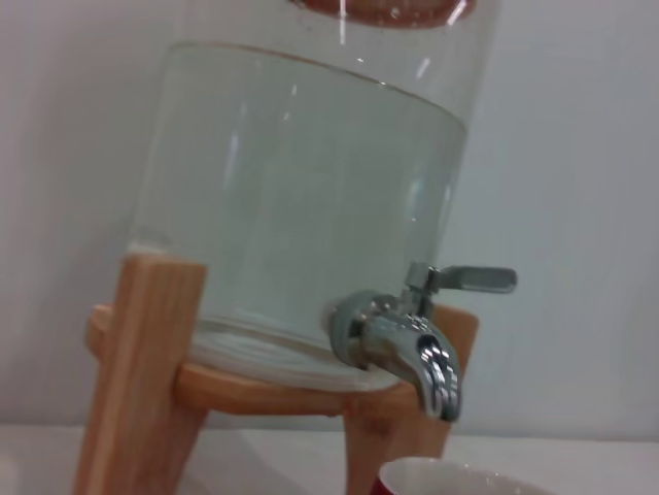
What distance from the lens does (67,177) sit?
15.50 inches

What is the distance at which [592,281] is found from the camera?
2.298ft

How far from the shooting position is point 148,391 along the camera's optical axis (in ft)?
0.754

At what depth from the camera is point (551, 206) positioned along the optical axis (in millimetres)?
649

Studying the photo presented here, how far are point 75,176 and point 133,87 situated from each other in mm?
67

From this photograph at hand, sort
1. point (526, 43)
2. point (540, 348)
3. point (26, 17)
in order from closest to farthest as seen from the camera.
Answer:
point (26, 17) < point (526, 43) < point (540, 348)

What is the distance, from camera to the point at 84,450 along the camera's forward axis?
8.93 inches

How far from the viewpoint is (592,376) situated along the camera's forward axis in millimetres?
728

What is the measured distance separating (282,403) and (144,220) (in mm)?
105

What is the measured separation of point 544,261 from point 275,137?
0.482 meters

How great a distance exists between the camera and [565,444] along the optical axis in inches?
27.34

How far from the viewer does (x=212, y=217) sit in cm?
26.0

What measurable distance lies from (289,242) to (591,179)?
0.517 m

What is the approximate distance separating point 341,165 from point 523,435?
53.4cm

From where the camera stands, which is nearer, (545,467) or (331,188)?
(331,188)

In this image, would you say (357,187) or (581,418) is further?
(581,418)

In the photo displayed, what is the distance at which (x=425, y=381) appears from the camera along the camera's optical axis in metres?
0.227

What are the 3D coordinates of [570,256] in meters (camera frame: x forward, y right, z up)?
(0.676, 0.265, -0.006)

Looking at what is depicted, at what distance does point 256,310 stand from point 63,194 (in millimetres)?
198

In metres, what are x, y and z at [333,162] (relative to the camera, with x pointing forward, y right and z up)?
(0.251, 0.004, 0.035)

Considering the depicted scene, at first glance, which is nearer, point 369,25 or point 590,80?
point 369,25

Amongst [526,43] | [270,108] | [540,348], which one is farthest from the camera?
[540,348]

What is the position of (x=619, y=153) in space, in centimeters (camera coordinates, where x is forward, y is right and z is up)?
(68.3, 32.0, 10.5)
